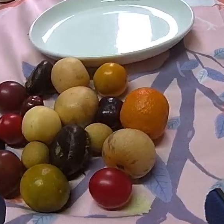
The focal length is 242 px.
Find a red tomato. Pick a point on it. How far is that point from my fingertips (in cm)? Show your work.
Where the fingertips would meet: pixel (107, 189), depth ≈ 12.9 cm
Red tomato: pixel (110, 188), depth ≈ 16.6 cm
Forward = object depth − fingertip depth = 16.6 − 12.9 = 3.7 cm
Right of the fingertips ≈ 0.2 cm
Down from the fingertips ≈ 0.9 cm
Total distance = √(forward² + right² + down²) = √(3.7² + 0.2² + 0.9²) = 3.8 cm
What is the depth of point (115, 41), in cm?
33.5
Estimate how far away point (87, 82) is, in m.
0.259
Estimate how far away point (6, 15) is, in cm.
52.4
